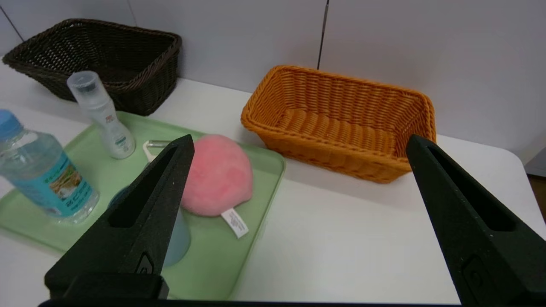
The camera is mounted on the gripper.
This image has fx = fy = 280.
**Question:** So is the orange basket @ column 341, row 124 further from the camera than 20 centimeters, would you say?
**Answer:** yes

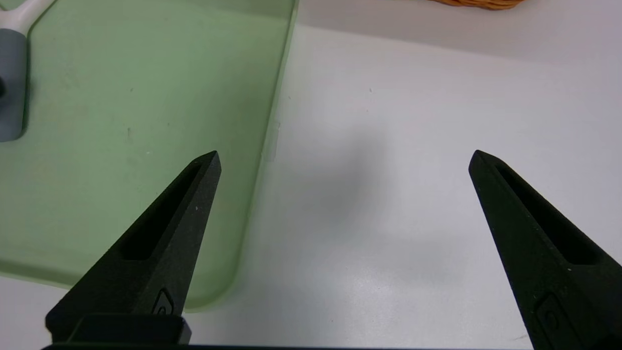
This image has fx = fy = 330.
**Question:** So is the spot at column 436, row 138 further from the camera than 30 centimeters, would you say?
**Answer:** no

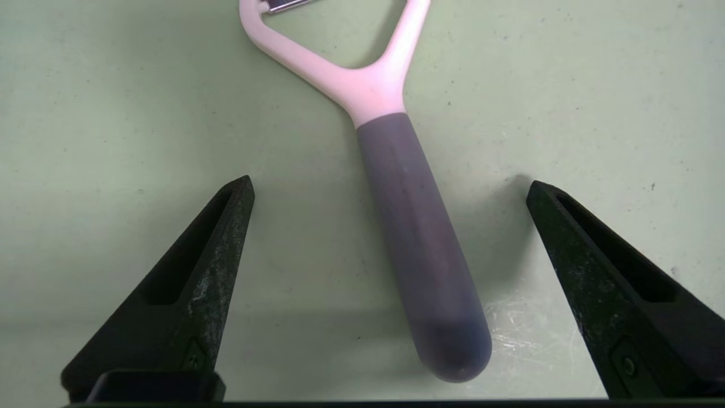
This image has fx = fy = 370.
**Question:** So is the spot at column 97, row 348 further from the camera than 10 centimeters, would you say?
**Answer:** no

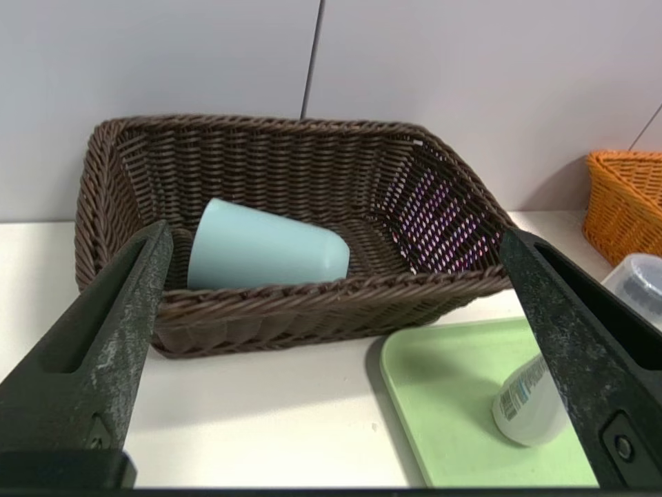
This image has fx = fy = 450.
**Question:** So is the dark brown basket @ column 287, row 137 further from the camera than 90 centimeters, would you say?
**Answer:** no

